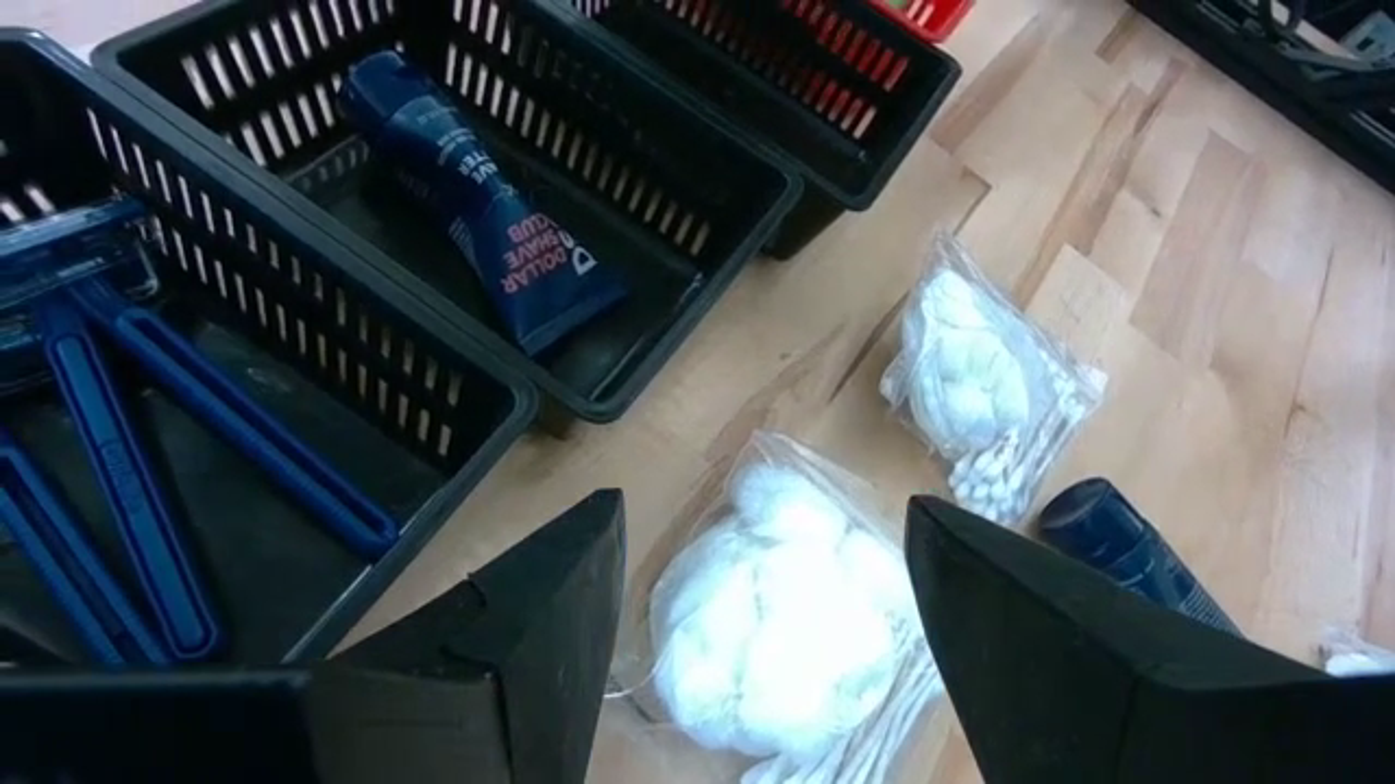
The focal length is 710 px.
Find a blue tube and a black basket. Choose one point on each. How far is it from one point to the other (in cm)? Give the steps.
Blue tube: at (550, 284), depth ≈ 21.7 cm
Black basket: at (365, 371), depth ≈ 18.2 cm
Gap across the image ≈ 4.9 cm
Depth gap = 21.7 − 18.2 = 3.5 cm
Distance = √(gap across the image² + depth gap²) = √(4.9² + 3.5²) = 6.0 cm
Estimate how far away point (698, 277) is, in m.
0.253
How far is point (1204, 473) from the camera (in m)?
0.292
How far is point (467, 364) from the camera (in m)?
0.159
